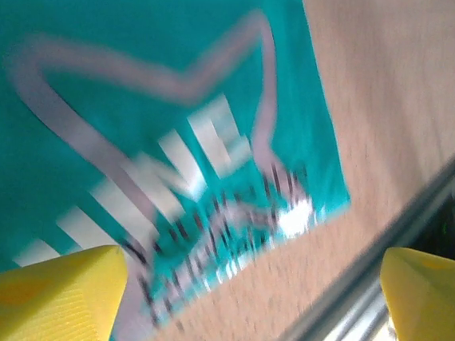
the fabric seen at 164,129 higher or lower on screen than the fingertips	higher
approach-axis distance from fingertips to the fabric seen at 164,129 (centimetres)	9
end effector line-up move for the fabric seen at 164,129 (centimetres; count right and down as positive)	[-5, 0]
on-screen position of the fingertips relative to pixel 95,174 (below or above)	below
